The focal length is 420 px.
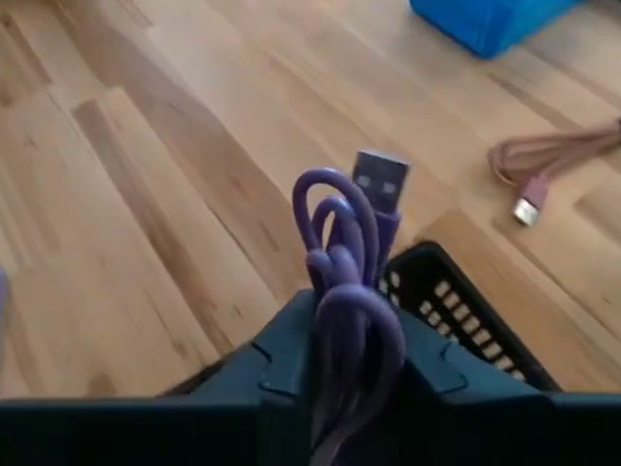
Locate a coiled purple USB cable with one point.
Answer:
(348, 277)

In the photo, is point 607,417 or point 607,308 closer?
point 607,417

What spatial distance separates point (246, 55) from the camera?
346mm

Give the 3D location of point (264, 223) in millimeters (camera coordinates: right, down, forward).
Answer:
(-30, -6, 273)

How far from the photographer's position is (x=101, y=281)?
26.1cm

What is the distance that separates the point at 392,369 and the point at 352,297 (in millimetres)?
15

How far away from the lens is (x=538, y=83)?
311mm

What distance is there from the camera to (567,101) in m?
0.302

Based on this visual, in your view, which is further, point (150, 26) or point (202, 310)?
point (150, 26)

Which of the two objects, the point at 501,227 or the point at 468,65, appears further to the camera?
the point at 468,65

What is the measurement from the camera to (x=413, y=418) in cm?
6.7

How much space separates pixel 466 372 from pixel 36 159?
34.6 cm

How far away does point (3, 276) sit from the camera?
0.872 ft

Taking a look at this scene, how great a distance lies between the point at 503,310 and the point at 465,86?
0.172 metres

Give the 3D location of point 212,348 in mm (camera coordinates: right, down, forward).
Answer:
(-56, 66, 238)

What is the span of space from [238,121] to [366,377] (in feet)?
0.864

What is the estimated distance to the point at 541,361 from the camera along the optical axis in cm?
22.5

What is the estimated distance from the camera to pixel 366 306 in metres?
0.080
